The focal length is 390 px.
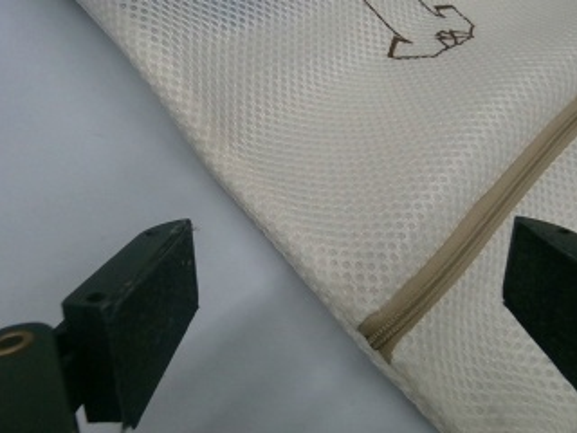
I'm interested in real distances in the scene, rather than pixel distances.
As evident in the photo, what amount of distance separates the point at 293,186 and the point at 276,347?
0.06 metres

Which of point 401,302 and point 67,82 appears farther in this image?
point 67,82

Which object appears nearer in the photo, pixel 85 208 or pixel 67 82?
pixel 85 208

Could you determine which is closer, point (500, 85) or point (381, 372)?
point (381, 372)

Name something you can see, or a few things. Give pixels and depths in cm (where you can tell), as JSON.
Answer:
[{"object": "beige zipper", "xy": [507, 190], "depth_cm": 15.5}, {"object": "pale blue-grey bench", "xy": [44, 136], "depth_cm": 16.4}, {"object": "brown outline drawing", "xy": [428, 29], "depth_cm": 20.1}, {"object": "cream mesh bag", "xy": [352, 152]}]

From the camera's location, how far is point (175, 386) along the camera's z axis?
12.2 centimetres

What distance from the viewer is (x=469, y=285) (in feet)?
0.44

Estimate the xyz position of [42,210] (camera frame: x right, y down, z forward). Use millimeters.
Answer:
(-90, -2, 148)

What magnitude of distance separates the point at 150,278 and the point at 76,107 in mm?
130

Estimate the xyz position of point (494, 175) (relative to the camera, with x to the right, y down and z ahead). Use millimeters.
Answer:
(85, -17, 156)

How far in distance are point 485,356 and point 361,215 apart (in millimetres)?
63

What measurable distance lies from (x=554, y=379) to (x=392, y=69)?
0.14 meters

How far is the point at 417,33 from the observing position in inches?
7.84

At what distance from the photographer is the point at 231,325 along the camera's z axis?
0.13m

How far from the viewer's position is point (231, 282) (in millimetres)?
138

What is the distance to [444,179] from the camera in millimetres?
151

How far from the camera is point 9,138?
0.534 feet

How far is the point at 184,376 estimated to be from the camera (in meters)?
0.12
